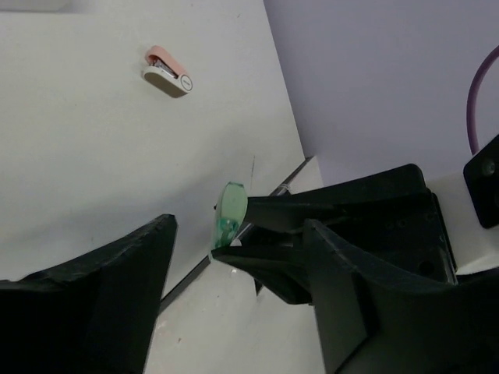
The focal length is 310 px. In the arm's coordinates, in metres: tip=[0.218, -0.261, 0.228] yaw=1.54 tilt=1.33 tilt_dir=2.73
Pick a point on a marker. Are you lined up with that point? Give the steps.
Marker: at (231, 214)
Where the gripper would land if lowered straight down: (236, 224)
Gap right in the image: about -0.004 m
Gap up in the image: about 0.004 m
Image right, in the arm's axes = (cos(yaw), sin(yaw)) = (cos(1.54), sin(1.54)) = (0.031, 1.000)
Image up, in the arm's axes = (-sin(yaw), cos(yaw)) = (-1.000, 0.031)
Move = gap right * image right + gap up * image up = -0.004 * (0.031, 1.000) + 0.004 * (-1.000, 0.031) = (-0.004, -0.004) m
Target = tip + move = (0.218, -0.261) + (-0.004, -0.004) = (0.214, -0.265) m
Length of the move = sqrt((-0.004)^2 + (-0.004)^2) = 0.006 m
Lined up (within 0.02 m)? 0.006 < 0.02, so yes
